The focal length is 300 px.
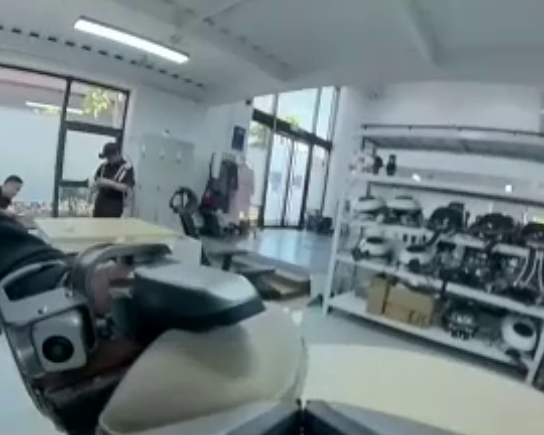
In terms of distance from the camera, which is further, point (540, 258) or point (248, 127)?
point (248, 127)

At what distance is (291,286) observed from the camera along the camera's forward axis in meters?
3.542

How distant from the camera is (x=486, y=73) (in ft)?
7.996

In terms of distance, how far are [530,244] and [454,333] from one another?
0.975 meters

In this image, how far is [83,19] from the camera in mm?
2320

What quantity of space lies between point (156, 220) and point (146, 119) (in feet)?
5.358

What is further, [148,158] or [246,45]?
[148,158]

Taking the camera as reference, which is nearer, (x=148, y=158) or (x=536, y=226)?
(x=536, y=226)

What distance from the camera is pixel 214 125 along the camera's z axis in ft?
18.358

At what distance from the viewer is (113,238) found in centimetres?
204.9

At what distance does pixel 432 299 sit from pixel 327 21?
278.6cm

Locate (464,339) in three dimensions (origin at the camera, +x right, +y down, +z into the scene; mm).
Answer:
(1590, 996, 2081)

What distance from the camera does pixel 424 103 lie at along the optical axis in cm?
671.6

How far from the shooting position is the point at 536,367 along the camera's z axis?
1609 millimetres

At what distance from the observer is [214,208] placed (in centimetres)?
567.3

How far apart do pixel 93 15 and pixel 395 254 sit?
4084mm

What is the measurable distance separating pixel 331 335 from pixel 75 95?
15.482 feet

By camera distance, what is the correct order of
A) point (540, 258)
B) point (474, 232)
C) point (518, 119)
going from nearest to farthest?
1. point (540, 258)
2. point (474, 232)
3. point (518, 119)

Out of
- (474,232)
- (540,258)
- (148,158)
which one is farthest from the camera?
(148,158)

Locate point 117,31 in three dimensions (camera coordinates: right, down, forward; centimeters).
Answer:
(-147.1, -176.8, 255.3)

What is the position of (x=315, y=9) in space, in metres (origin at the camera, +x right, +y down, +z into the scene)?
(0.355, -1.940, 2.532)

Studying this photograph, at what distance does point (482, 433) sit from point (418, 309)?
215.4cm

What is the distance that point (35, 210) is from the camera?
3894 mm
